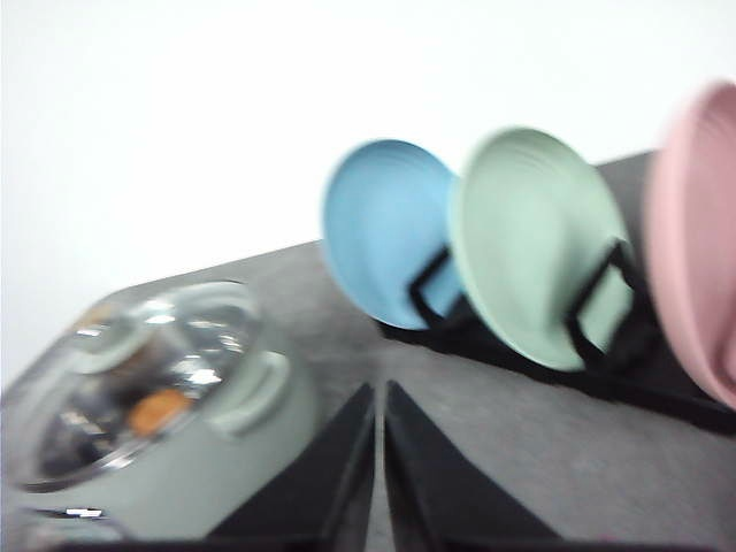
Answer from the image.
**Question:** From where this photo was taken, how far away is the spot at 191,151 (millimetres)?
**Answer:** That's 871 millimetres.

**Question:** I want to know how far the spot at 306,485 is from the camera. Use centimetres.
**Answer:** Somewhere near 7.1 centimetres.

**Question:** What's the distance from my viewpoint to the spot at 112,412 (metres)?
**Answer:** About 0.524 metres from the camera.

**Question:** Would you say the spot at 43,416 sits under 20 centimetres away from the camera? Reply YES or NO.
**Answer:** NO

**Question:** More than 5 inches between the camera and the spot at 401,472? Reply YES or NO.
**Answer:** NO

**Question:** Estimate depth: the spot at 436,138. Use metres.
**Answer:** 0.755 metres.

